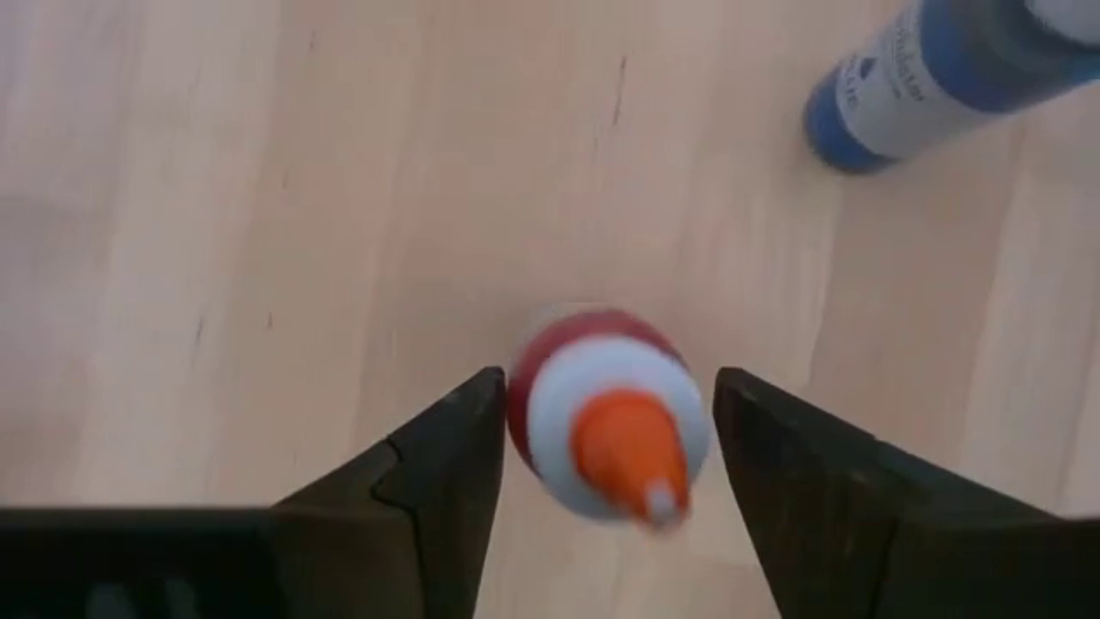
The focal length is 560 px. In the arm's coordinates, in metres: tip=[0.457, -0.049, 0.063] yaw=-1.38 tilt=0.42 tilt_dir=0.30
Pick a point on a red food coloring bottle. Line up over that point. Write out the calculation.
Red food coloring bottle: at (605, 422)
Spot straight below the gripper: (602, 401)
Gap right in the image ≈ -0.001 m
Gap up in the image ≈ 0.001 m
Image right, in the arm's axes = (cos(yaw), sin(yaw)) = (cos(-1.38), sin(-1.38)) = (0.190, -0.982)
Image up, in the arm's axes = (-sin(yaw), cos(yaw)) = (0.982, 0.190)
Move = gap right · image right + gap up · image up = -0.001 · (0.190, -0.982) + 0.001 · (0.982, 0.190) = (0.001, 0.001) m
Target = tip + move = (0.457, -0.049) + (0.001, 0.001) = (0.458, -0.048) m
Distance to move = √(0.001² + 0.001²) = 0.001 m
Lined up to begin with (within 0.02 m)? 0.001 < 0.02, so yes
